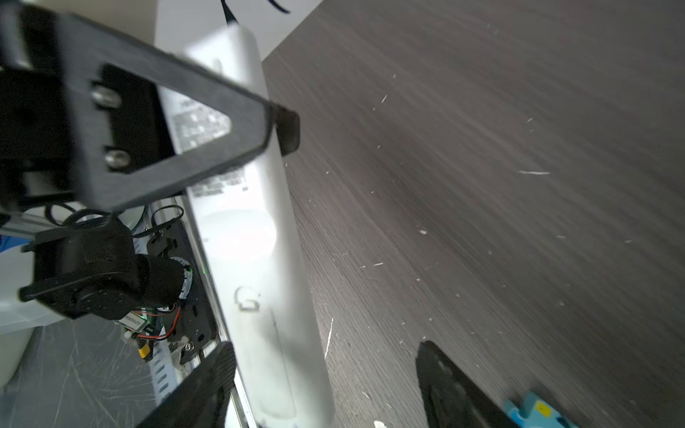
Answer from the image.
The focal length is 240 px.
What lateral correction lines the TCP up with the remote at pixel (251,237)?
3.1 centimetres to the left
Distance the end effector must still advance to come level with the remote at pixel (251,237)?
Roughly 2.8 centimetres
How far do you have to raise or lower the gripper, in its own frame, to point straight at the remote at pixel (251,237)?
3.3 centimetres up
